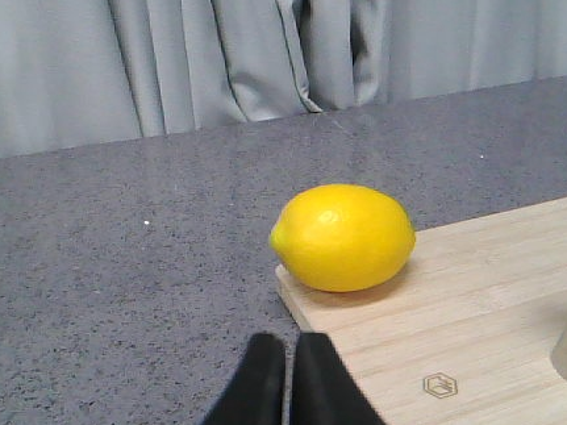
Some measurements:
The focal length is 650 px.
Question: Which of these two is further from the camera: point (x=379, y=105), point (x=233, y=191)?
Answer: Point (x=379, y=105)

Question: Would point (x=63, y=424) be more than 70 centimetres from the camera in this shot? Write 1 for yes and 0 for no.
Answer: 0

Question: Please report the distance between the lens and point (x=297, y=48). I need it in cm. Round it.
Answer: Around 69 centimetres

Question: Work out how far point (x=305, y=305) is from the camera's viewpoint. I need it in cm. Round it.
Answer: Around 39 centimetres

Question: How long would a straight line from point (x=233, y=191) to point (x=297, y=48) be (cm)? Round it.
Answer: Around 21 centimetres

Question: Point (x=299, y=251) and point (x=184, y=150): which is further from the camera?
Answer: Point (x=184, y=150)

Question: Next, the distance between point (x=305, y=305) and point (x=299, y=251). I need it in cm. Round it.
Answer: Around 4 centimetres

